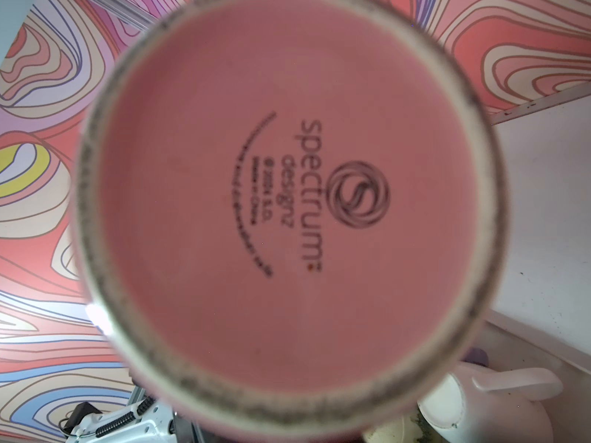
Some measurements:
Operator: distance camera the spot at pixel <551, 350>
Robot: 27.5 cm
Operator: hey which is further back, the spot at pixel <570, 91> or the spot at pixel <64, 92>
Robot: The spot at pixel <64, 92>
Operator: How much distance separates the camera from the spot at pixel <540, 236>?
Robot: 32.7 cm
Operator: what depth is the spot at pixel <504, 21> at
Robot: 34.5 cm
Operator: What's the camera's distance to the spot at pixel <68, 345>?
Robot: 59.9 cm
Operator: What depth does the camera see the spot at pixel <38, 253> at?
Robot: 57.1 cm
